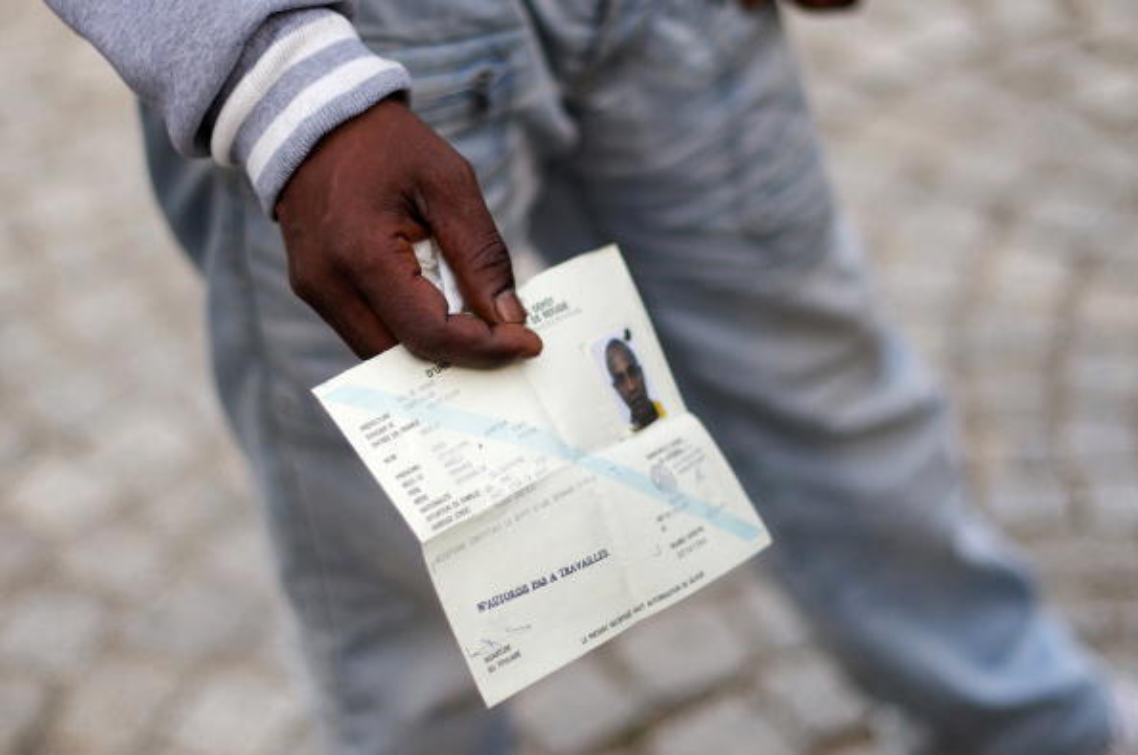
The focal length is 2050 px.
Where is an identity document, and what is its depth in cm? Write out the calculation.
Location: (552, 478)
Edges: (399, 347), (644, 616)
Size in the image = √((644 − 399)² + (616 − 347)²) = 364 px
True size ≈ 17.0 cm
Distance = focal length × true size ÷ size in the image = 2050 × 17.0 ÷ 364 = 95.7 cm
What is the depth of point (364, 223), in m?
0.910
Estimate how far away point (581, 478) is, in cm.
95.9
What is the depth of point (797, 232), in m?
1.218
